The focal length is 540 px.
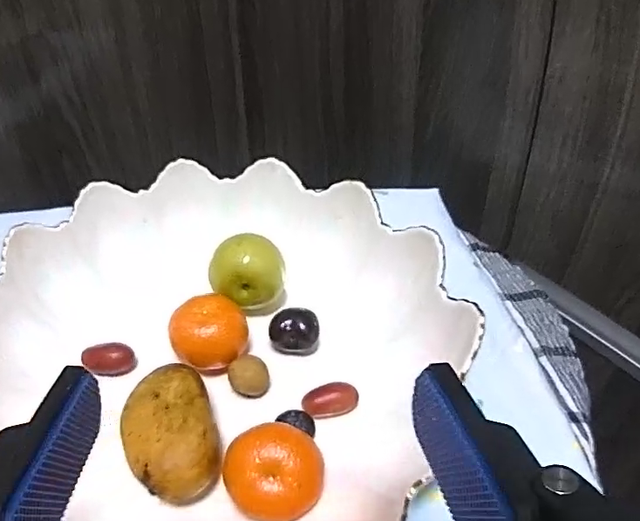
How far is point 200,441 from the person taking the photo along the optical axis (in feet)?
0.772

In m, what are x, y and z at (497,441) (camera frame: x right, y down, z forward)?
(0.033, 0.033, 0.091)

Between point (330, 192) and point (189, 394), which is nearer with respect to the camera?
point (189, 394)

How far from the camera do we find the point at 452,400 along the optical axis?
10.3cm

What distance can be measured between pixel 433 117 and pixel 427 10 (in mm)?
94

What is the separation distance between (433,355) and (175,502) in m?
0.146

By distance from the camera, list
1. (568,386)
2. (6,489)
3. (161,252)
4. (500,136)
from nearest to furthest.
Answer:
(6,489)
(568,386)
(161,252)
(500,136)

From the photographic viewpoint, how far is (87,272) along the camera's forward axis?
32.9 centimetres

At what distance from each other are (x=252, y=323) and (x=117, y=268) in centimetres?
9.9

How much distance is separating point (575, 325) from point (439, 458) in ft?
1.217

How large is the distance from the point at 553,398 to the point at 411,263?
11.7 cm

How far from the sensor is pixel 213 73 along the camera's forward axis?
1.989ft

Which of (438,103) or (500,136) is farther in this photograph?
(438,103)

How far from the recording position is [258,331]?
1.069 ft

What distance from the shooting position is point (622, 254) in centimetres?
36.0

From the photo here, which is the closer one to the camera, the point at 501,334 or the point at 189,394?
the point at 189,394

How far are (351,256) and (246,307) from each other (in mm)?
72

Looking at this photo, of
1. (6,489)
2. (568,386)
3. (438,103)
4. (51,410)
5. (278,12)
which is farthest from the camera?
(278,12)

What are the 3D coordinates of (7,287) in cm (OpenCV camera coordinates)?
(-18.7, 1.9, 28.4)

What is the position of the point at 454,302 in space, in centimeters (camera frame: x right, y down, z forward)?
(7.0, 2.2, 27.1)

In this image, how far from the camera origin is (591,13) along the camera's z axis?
0.955 feet

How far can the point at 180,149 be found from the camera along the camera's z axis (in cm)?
63.0

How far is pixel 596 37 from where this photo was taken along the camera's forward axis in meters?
0.297
